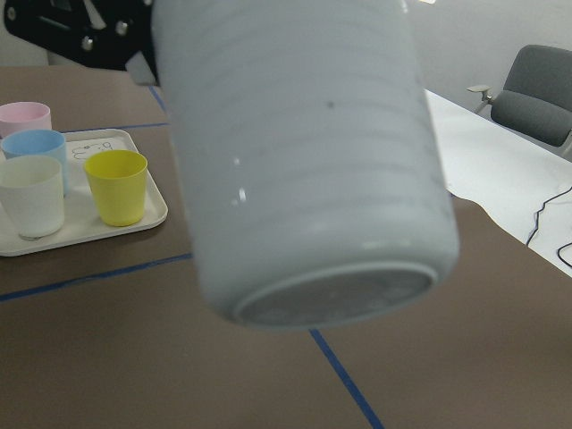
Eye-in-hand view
Q1. I'm trying to tell which is farther from the camera, the point at (357, 35) or the point at (478, 378). Tell me briefly.
A1. Probably the point at (478, 378).

Q2. Estimate the distance from the camera to the pale grey ribbed plastic cup seen at (304, 160). I need it in m. Tell me briefly.
A2. Approximately 0.093 m.

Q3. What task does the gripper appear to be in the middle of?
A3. It seems to be moving a pale ribbed container above a brown table.

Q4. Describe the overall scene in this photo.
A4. A pale grey ribbed container is held up close to the camera, above a brown surface marked with blue lines. On the left, a white tray carries pink, blue, white and yellow cups. A dark grey office chair stands in the background on the right, near a white surface with a black cable on it.

Q5. What's the depth to the point at (42, 86)? I need it in m. Tell me briefly.
A5. 0.923 m.

